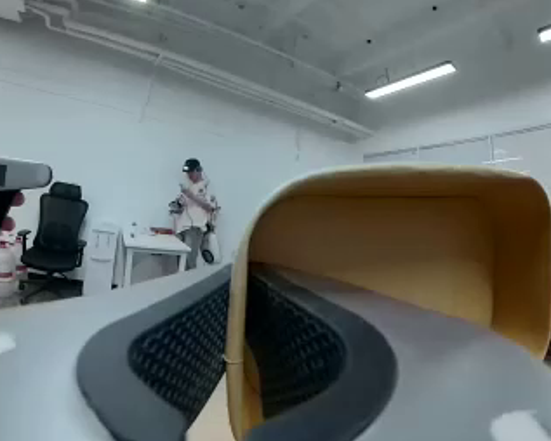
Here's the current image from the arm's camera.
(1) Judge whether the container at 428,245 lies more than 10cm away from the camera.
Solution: Yep.
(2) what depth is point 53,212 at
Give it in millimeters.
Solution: 2339mm.
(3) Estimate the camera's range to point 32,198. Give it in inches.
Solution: 89.2in.
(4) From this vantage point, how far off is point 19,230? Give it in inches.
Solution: 87.6in.
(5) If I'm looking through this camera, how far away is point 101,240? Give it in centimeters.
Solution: 264.8cm.
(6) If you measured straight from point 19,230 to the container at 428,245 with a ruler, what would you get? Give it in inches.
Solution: 140.9in.
